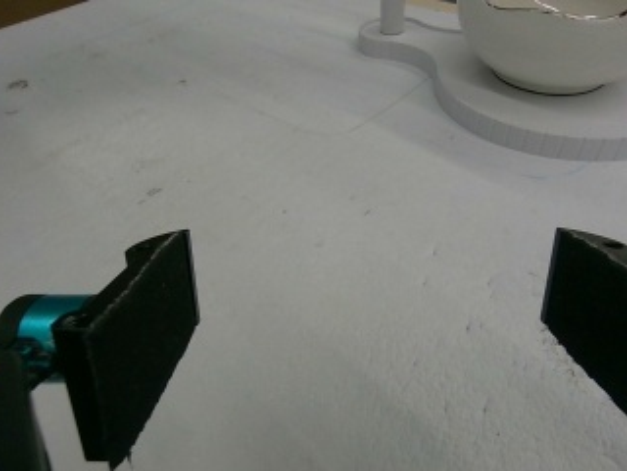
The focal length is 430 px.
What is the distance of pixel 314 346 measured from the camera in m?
0.17

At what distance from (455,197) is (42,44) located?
46.2cm

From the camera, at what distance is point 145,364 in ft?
0.26

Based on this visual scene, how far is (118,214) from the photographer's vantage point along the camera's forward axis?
0.791ft

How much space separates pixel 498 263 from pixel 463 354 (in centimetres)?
5.1

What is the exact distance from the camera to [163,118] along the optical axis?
31.6cm

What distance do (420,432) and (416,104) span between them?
0.22 meters

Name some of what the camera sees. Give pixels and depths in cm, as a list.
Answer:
- bowl [577,46]: 22.1 cm

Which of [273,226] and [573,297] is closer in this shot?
[573,297]

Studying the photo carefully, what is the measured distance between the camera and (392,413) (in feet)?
0.49

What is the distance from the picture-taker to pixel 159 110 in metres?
0.32

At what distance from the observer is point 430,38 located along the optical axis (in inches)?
13.48

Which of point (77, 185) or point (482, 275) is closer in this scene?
point (482, 275)

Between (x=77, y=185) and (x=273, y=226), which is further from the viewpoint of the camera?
(x=77, y=185)

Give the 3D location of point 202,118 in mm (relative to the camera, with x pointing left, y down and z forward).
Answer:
(80, -84, 310)

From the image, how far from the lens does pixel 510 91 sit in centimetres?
27.2

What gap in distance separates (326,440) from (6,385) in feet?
0.36

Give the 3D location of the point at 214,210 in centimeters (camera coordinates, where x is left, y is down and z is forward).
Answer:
(5.4, -1.3, 23.6)
